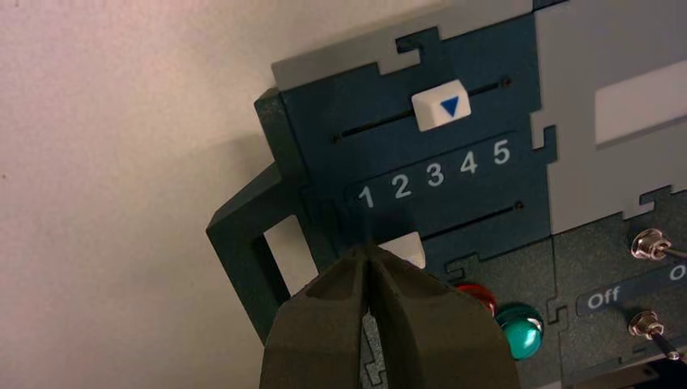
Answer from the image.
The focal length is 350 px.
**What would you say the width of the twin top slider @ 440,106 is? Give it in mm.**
19 mm or so.

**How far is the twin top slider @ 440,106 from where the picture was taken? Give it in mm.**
Approximately 121 mm.

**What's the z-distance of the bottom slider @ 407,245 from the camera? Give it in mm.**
Somewhere near 146 mm.

